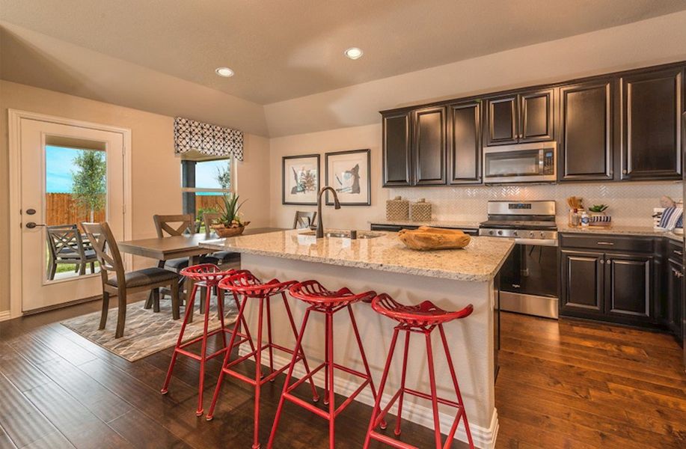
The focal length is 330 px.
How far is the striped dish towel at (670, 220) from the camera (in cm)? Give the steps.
Endpoints: (657, 225), (683, 225)
Physical size ≈ 22.2 cm
Apparent size = 683 − 657 = 26 px
Distance = focal length × physical size / apparent size = 330 × 22.2 / 26 = 281.8 cm
